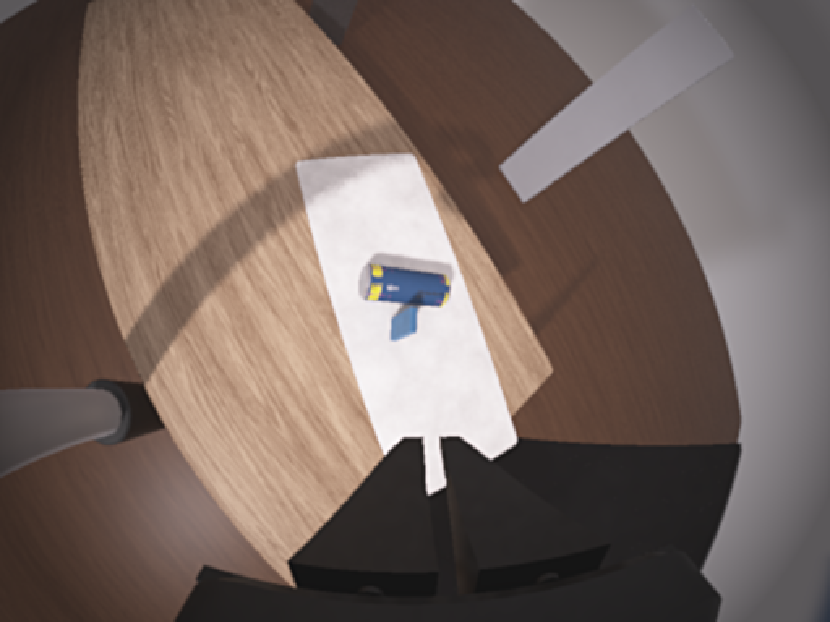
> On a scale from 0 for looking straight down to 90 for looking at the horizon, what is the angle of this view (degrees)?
28
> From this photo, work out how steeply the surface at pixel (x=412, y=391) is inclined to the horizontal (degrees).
0
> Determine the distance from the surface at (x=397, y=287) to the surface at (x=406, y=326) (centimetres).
6
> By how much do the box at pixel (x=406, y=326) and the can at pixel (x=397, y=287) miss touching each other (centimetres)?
2
